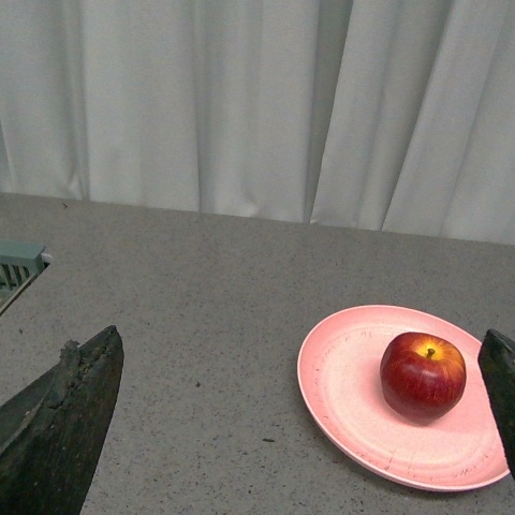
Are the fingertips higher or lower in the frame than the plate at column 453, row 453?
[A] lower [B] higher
[B]
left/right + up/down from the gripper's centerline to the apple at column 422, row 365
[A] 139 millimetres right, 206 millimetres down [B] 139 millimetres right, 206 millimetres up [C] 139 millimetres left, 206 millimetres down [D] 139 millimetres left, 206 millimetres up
[A]
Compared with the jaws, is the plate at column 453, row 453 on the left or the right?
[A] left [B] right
[B]
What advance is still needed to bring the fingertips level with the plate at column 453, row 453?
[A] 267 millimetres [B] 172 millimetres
[B]
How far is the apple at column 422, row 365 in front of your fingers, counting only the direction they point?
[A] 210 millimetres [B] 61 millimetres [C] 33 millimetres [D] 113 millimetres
[A]
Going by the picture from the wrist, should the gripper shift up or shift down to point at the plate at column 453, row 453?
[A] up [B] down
[B]
